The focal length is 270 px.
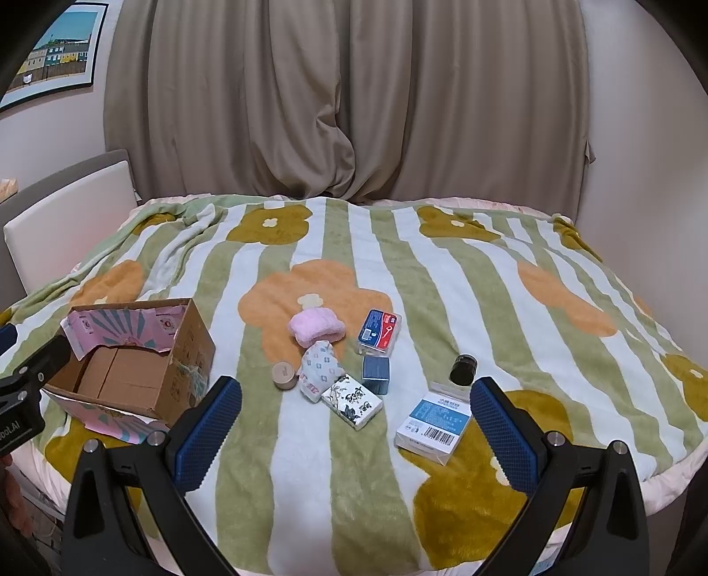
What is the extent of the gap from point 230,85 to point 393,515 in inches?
50.00

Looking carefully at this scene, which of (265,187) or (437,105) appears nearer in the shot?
(437,105)

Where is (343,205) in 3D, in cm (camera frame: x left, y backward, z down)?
(3.3, -84.2, -31.6)

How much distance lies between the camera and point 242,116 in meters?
0.836

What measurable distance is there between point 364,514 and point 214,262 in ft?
1.912

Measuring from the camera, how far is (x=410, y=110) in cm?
81.7

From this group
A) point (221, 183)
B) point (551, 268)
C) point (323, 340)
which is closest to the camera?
point (323, 340)

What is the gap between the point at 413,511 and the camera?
0.186 metres

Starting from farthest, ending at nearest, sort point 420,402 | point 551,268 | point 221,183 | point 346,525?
point 221,183
point 551,268
point 420,402
point 346,525

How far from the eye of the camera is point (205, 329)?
348 millimetres

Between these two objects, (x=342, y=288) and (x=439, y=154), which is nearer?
(x=342, y=288)

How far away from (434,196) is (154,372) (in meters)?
1.129

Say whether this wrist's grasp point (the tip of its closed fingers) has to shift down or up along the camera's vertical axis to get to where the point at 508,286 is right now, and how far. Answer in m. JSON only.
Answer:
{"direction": "up", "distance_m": 0.068}

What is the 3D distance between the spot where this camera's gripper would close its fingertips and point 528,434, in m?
0.084

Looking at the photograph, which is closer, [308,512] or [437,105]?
[308,512]

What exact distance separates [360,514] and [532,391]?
28.2 cm

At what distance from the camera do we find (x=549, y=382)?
0.320 meters

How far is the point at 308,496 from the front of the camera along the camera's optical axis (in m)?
0.219

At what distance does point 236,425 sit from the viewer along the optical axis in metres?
0.299

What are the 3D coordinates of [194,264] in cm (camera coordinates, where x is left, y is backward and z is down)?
(38.5, -57.4, -9.4)

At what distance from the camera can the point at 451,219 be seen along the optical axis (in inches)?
31.03

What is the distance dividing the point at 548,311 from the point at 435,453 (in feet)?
1.144

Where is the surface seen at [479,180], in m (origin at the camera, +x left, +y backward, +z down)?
(-0.533, -0.972, -0.517)

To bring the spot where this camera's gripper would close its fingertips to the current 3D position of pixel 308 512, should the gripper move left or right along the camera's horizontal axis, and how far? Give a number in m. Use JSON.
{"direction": "left", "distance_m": 0.045}

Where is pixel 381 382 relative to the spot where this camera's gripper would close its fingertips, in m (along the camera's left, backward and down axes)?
(-0.034, -0.203, 0.064)

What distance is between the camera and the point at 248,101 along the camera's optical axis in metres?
0.740

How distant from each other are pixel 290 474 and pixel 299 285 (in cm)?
35.0
